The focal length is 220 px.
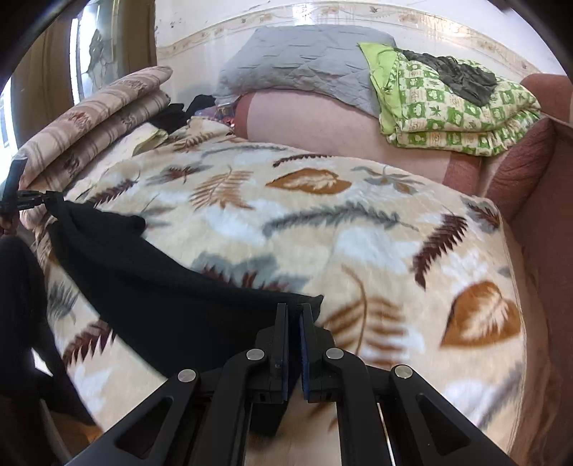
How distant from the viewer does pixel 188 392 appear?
5.8cm

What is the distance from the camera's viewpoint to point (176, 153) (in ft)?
1.826

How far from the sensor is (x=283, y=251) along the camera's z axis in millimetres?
282

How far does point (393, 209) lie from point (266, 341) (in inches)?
13.44

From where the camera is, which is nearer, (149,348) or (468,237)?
(149,348)

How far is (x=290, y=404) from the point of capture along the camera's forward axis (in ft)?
0.496

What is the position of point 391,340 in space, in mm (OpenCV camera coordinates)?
(103, 85, 192)

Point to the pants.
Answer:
(161, 286)

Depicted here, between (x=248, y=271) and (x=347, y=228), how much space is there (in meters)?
0.144

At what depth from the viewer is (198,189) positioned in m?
0.402

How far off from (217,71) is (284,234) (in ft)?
3.664

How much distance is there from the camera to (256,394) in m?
0.066

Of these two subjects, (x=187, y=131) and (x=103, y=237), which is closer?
(x=103, y=237)

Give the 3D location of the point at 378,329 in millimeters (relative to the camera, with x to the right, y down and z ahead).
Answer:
(88, 73, 197)

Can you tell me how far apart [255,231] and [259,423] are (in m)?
0.241

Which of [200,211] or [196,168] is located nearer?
[200,211]

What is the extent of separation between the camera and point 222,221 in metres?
0.324

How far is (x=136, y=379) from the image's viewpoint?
0.507 ft
